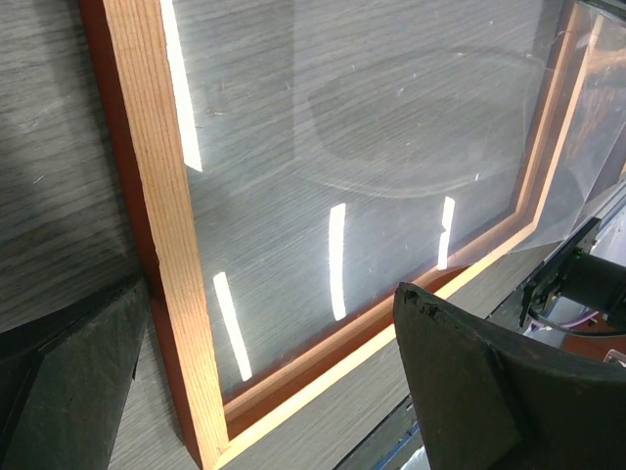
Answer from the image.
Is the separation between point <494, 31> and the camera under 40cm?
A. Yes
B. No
A
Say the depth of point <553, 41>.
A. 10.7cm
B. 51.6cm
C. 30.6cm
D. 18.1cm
C
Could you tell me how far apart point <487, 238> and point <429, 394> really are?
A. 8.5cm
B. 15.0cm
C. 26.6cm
C
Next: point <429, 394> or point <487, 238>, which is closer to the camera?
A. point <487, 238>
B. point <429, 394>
B
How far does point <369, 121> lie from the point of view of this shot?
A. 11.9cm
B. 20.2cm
B
